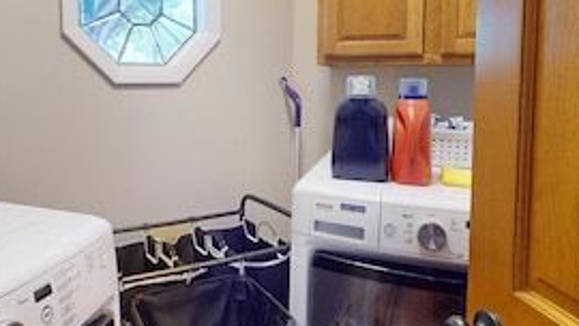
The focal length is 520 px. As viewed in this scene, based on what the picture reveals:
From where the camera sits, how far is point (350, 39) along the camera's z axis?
5.90 ft

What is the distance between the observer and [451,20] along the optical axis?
169 centimetres

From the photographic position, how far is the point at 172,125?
1913 mm

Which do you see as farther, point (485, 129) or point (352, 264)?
point (352, 264)

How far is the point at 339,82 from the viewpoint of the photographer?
218 cm

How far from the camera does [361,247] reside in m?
1.37

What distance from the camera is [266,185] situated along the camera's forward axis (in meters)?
2.21

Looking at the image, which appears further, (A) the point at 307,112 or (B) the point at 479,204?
(A) the point at 307,112

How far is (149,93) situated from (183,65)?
17cm

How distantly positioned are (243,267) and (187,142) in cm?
55

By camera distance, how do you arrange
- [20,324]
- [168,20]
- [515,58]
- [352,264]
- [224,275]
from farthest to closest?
[168,20]
[224,275]
[352,264]
[515,58]
[20,324]

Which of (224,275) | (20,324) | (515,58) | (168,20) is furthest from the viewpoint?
(168,20)

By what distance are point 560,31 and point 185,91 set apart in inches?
57.3

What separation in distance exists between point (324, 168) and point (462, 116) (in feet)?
2.22

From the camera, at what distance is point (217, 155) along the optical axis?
205 centimetres

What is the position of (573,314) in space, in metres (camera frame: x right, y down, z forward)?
(0.33, 0.17, 0.70)

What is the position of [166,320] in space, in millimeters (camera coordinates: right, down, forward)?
(-367, 448, 1523)

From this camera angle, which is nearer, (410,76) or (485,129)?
(485,129)

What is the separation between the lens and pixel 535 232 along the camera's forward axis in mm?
754

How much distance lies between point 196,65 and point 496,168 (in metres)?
1.36

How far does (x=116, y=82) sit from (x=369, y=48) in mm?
876

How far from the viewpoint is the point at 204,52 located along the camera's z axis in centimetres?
194

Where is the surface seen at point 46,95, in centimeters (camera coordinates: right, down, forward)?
(-81, -22, 161)
